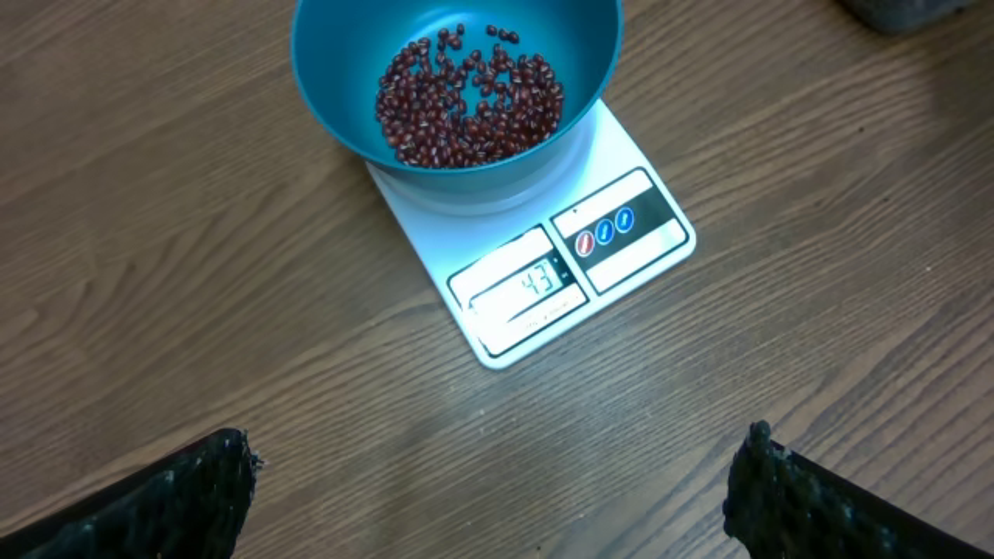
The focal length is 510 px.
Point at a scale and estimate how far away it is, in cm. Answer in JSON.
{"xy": [536, 250], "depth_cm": 30.6}
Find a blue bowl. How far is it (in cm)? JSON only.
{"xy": [350, 33], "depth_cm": 29.1}
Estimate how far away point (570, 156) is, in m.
0.305
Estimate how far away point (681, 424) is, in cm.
29.4
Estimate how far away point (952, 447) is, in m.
0.282
